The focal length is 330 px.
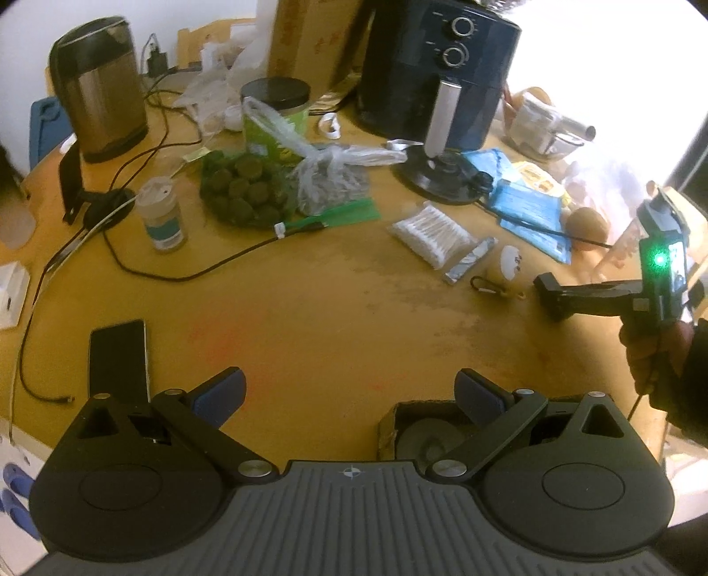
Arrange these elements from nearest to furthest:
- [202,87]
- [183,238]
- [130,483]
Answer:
[130,483] → [183,238] → [202,87]

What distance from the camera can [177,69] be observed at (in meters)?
0.611

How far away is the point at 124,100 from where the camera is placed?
41.1cm

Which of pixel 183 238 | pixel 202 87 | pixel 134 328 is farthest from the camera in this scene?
pixel 202 87

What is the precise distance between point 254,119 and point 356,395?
35.3cm

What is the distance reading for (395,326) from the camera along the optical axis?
35.0 centimetres

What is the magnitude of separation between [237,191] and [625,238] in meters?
0.536

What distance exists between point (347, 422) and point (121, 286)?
30.4cm

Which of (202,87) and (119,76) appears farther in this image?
(202,87)

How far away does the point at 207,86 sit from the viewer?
566mm

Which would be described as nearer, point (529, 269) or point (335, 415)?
point (335, 415)

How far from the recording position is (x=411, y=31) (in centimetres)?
38.4

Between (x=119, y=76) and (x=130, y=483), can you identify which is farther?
(x=119, y=76)

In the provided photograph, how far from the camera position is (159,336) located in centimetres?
30.4

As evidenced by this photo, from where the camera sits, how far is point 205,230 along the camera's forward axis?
0.386 meters

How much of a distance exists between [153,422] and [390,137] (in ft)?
1.958

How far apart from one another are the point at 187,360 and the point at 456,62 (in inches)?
21.69

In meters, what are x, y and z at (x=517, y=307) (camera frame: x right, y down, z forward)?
(0.214, 0.015, 0.387)

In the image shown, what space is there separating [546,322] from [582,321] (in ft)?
0.259

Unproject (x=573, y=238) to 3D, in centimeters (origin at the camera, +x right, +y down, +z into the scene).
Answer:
(34.8, -9.1, 42.6)

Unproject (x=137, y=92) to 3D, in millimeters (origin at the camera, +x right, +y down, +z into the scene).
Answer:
(-408, -386, 436)

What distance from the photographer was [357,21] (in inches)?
18.32

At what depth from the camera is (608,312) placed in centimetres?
26.5
